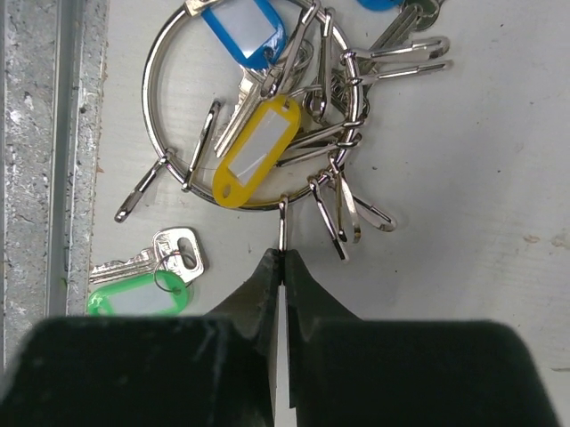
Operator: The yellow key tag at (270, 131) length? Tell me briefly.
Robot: 4.8 cm.
